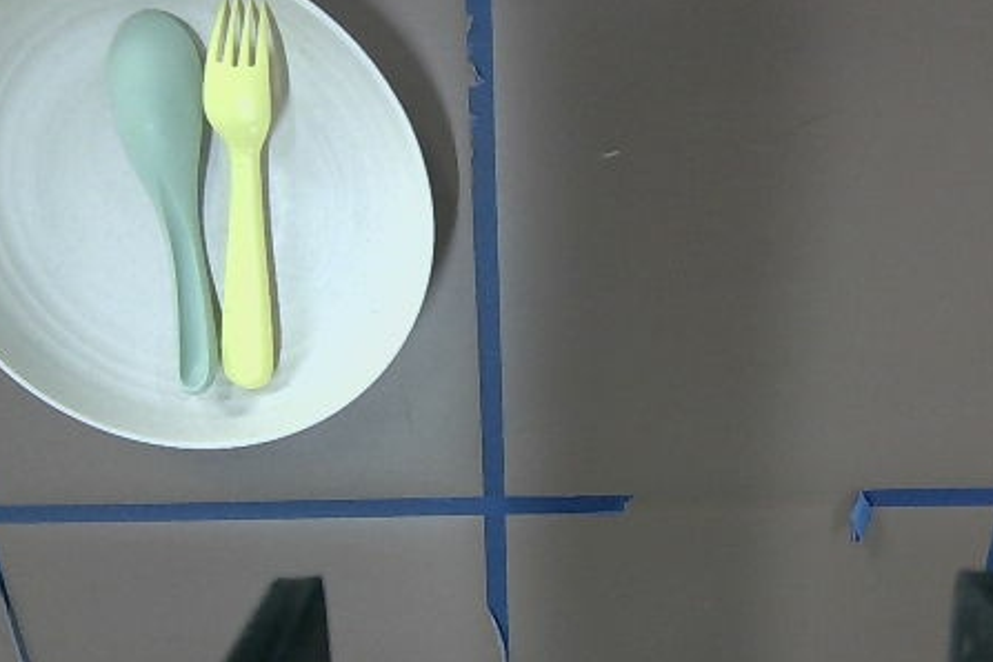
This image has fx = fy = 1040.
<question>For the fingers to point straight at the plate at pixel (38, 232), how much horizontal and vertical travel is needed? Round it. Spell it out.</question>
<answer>Twenty-three centimetres left, three centimetres up</answer>
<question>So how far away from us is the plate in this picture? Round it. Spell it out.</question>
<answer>Forty-two centimetres</answer>
